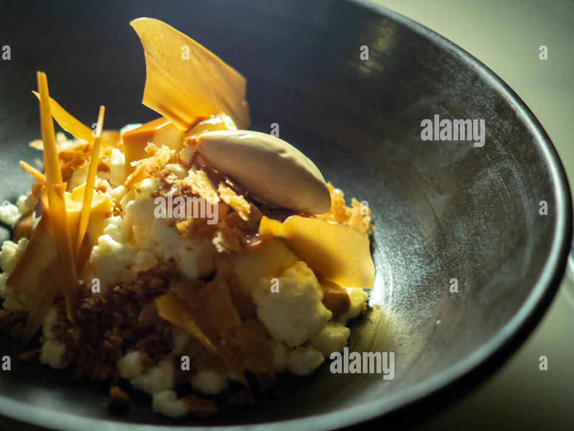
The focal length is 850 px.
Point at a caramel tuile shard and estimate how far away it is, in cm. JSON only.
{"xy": [188, 77], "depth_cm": 25.3}
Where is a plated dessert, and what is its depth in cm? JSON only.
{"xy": [181, 245], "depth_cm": 21.9}
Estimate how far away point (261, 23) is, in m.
0.29
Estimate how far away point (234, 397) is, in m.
0.21
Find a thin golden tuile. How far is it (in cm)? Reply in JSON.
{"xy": [56, 200], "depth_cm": 22.4}
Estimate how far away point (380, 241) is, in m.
0.26
